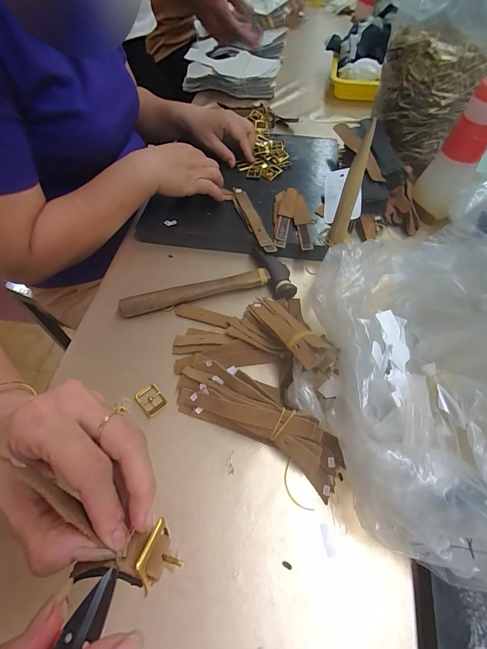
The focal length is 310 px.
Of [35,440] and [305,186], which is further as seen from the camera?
[305,186]

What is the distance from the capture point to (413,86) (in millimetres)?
464

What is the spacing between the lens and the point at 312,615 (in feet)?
0.76

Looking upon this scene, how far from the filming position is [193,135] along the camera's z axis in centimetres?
51.9

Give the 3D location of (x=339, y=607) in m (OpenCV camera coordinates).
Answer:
(0.073, 0.217, 0.235)

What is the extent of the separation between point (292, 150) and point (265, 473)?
0.53 metres

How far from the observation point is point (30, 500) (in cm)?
15.4

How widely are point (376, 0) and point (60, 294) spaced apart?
50.37 inches

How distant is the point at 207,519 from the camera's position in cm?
26.6

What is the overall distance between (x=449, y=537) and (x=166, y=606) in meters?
0.21

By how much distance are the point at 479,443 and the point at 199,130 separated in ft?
1.81

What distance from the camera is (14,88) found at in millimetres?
316

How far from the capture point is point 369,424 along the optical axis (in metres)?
0.24

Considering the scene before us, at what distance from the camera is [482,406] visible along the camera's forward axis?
9.68 inches

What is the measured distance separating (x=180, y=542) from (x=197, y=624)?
53 millimetres

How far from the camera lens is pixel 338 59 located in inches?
27.56

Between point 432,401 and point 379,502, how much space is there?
4.38 inches

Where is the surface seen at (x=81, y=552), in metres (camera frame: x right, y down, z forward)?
(-0.075, 0.106, 0.143)

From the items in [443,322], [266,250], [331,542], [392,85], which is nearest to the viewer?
[331,542]

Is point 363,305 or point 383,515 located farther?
point 363,305

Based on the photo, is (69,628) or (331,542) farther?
(331,542)

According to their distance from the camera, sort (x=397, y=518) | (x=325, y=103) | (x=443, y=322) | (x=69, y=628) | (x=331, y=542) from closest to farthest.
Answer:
(x=69, y=628)
(x=397, y=518)
(x=331, y=542)
(x=443, y=322)
(x=325, y=103)

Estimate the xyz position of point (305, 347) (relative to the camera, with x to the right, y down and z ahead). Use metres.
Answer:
(0.061, 0.022, 0.303)
